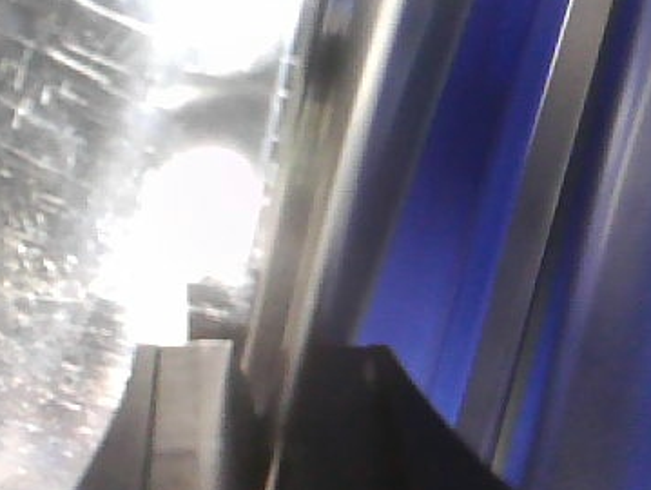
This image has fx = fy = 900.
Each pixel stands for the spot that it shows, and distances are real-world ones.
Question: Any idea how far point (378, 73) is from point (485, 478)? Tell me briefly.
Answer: From point (378, 73) to point (485, 478) it is 6 cm.

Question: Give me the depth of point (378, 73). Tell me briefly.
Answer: The z-distance from the camera to point (378, 73) is 13 cm.

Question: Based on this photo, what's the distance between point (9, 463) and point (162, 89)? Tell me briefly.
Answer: The distance of point (9, 463) from point (162, 89) is about 7 cm.

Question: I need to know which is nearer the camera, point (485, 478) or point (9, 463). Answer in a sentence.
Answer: In this photo, of point (485, 478) and point (9, 463), the one closer to the camera is point (485, 478).

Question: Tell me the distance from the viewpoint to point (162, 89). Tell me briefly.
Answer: The distance from the camera to point (162, 89) is 14 cm.

